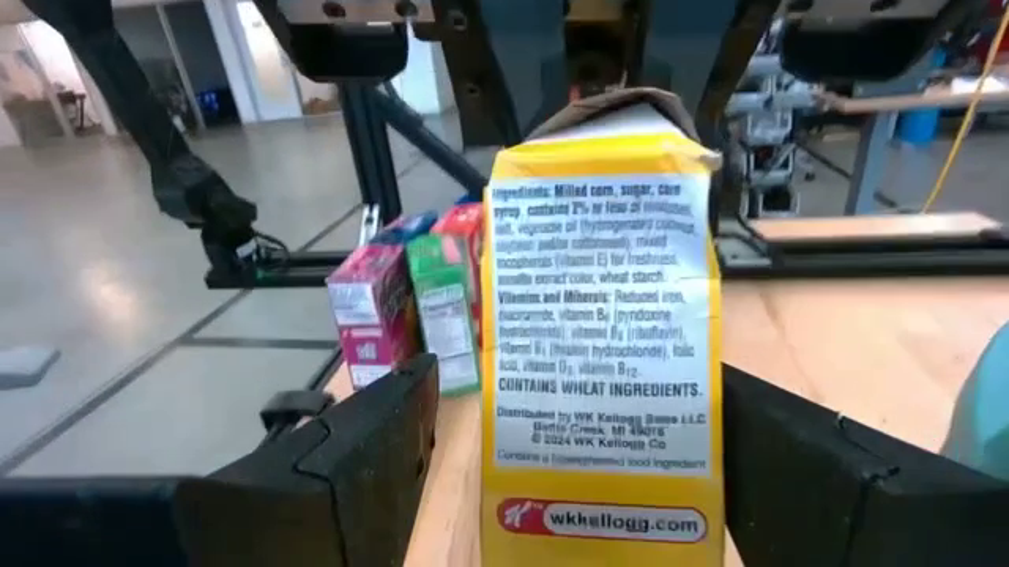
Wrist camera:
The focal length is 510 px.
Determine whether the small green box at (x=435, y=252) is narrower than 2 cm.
No.
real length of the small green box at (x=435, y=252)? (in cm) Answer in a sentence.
A ruler laid along the small green box at (x=435, y=252) would read about 13.5 cm.
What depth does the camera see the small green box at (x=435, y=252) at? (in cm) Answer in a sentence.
Relative to the camera, the small green box at (x=435, y=252) sits at a depth of 41.3 cm.
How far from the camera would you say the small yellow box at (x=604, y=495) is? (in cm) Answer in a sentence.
The depth of the small yellow box at (x=604, y=495) is 8.4 cm.
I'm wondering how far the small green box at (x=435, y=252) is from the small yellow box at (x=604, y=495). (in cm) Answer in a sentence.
The direct distance between the small yellow box at (x=604, y=495) and the small green box at (x=435, y=252) works out to 34.2 cm.
